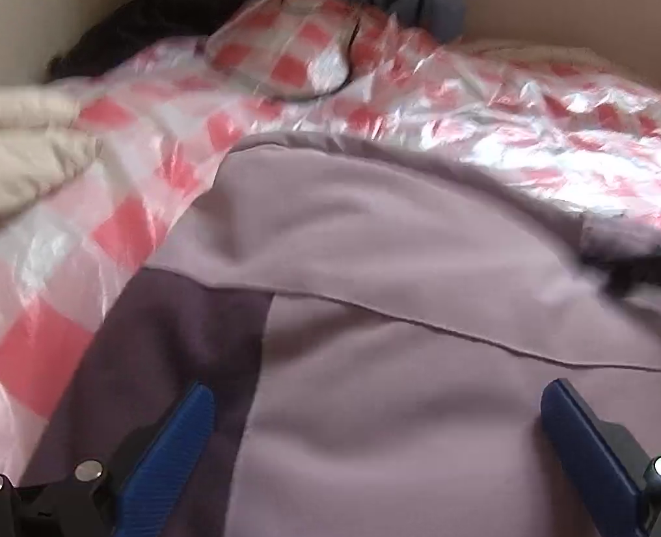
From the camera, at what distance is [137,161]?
0.963 ft

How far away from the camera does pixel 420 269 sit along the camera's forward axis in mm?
154

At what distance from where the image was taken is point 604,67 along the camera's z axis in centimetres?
70.3

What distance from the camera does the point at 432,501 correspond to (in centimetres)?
9.1

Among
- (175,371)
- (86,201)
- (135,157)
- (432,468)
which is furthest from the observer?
(135,157)

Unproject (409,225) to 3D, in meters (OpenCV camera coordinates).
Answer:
(0.035, -0.019, 0.174)

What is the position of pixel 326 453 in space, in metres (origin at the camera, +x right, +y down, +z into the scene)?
(-0.002, 0.053, 0.106)

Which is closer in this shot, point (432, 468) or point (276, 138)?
point (432, 468)

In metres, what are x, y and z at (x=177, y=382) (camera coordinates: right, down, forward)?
(-0.053, 0.039, 0.127)

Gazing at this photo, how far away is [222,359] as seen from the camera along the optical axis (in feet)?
0.434

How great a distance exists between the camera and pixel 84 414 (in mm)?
118

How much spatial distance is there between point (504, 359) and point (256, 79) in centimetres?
55.7

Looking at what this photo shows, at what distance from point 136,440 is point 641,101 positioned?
89.4 cm

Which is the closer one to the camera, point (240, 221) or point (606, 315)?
point (606, 315)

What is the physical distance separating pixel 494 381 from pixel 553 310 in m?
0.046

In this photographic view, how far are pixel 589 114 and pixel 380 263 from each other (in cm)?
62.9

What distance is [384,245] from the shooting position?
0.539 feet

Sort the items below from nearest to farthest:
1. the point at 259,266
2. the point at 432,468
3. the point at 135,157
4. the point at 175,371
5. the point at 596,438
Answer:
the point at 596,438
the point at 432,468
the point at 175,371
the point at 259,266
the point at 135,157

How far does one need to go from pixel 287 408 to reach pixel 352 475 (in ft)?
0.097

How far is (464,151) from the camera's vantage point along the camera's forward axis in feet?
1.530

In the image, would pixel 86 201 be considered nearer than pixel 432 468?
No

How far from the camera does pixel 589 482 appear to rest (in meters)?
0.070

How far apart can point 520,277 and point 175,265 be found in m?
0.150
